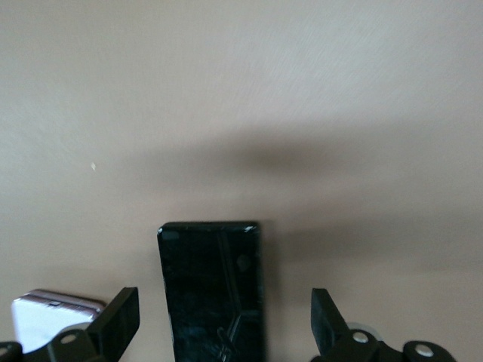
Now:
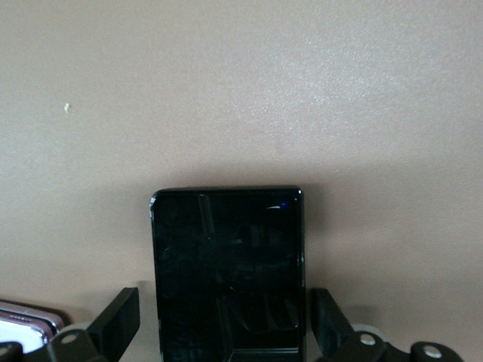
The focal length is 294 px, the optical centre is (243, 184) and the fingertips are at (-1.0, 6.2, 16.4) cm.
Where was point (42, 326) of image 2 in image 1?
[92, 312]
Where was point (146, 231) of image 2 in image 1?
[156, 250]
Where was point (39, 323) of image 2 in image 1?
[89, 310]
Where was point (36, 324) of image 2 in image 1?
[88, 311]
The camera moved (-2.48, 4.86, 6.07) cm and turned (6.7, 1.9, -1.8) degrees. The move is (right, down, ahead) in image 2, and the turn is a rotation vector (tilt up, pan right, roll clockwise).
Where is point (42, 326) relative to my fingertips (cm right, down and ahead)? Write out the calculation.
Same point in image 1: (92, 312)
Lens distortion: small
Without the rotation = (92, 312) rotated by (-6.7, -1.9, 1.8) degrees = (65, 353)
Shift in y = 353 - 326 = 27 px
Pixels from centre = 353 - 184 = 169 px
Depth = (focal length · move down - pixels from centre · move ahead) / shift = (294 · 4.86 - 169 · 6.07) / 27 = (1428.84 - 1025.83) / 27 = 403.01 / 27 = 14.9 cm
Right of the camera ≈ -10.4 cm
Down from the camera ≈ 7.3 cm
Offset = (right, down, depth) - fingertips = (-10.4, 7.3, 14.9) - (-1.0, 6.2, 16.4) = (-9.4, 1.1, -1.5) cm
Between the fingers? no
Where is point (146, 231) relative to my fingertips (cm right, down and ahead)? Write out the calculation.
Same point in image 1: (156, 250)
Lens distortion: small
Without the rotation = (156, 250) rotated by (-6.7, -1.9, 1.8) degrees = (139, 285)
Shift in y = 285 - 231 = 54 px
Pixels from centre = 285 - 184 = 101 px
Depth = (focal length · move down - pixels from centre · move ahead) / shift = (294 · 4.86 - 101 · 6.07) / 54 = (1428.84 - 613.07) / 54 = 815.77 / 54 = 15.1 cm
Right of the camera = (x - centre x) · depth / focal length = (146 - 243) · 15.1 / 294 = -5.0 cm
Down from the camera = (y - centre y) · depth / focal length = (231 - 184) · 15.1 / 294 = 2.4 cm
Offset = (right, down, depth) - fingertips = (-5.0, 2.4, 15.1) - (-1.0, 6.2, 16.4) = (-4.0, -3.8, -1.3) cm
Between the fingers? no
